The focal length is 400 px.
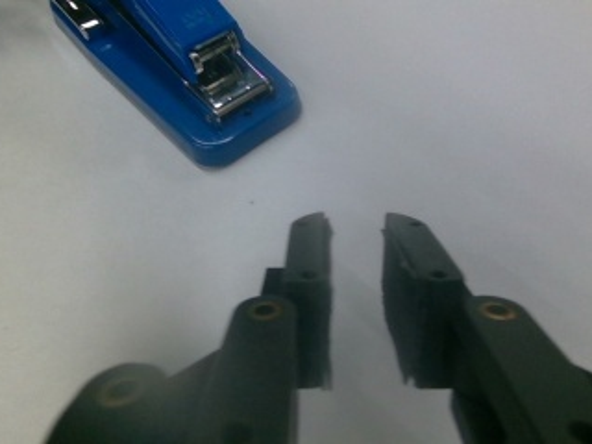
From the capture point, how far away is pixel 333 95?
17.1cm

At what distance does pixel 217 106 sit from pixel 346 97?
0.06m

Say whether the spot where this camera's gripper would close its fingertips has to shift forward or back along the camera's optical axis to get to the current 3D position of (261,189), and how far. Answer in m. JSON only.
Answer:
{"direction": "forward", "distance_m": 0.038}

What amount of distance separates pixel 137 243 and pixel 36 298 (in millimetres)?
35

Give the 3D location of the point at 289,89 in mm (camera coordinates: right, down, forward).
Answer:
(-2, -52, 159)

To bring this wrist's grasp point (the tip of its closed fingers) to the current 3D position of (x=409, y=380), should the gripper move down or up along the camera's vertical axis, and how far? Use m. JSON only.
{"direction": "down", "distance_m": 0.025}

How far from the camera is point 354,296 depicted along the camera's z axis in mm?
129

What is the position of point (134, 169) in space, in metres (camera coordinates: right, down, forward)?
(-0.061, -0.020, 0.156)

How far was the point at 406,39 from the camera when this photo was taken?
0.612 ft

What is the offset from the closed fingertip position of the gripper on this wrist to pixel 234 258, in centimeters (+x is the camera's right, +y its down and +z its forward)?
(-3.6, 0.6, 2.5)

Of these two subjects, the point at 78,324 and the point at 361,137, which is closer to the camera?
the point at 78,324

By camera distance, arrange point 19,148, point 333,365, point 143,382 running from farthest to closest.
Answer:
1. point 19,148
2. point 333,365
3. point 143,382

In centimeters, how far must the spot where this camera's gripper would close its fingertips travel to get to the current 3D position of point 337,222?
3.1

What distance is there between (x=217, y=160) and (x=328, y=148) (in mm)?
43

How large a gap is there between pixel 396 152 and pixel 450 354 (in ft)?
0.32

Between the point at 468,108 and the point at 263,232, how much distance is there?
0.10m

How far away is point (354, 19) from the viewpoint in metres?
0.20

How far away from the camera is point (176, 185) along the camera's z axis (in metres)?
0.15

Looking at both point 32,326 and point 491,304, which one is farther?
point 32,326

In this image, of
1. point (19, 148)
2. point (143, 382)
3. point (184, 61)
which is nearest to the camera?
point (143, 382)

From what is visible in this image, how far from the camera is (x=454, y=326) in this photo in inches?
2.79

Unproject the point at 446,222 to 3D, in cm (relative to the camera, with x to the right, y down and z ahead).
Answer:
(5.4, 0.0, 14.0)

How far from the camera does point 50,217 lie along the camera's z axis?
0.15 meters

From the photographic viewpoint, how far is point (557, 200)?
143mm

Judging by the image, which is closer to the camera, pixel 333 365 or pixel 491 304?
pixel 491 304

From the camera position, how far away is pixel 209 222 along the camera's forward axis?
0.472ft

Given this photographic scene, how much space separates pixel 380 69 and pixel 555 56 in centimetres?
8.3
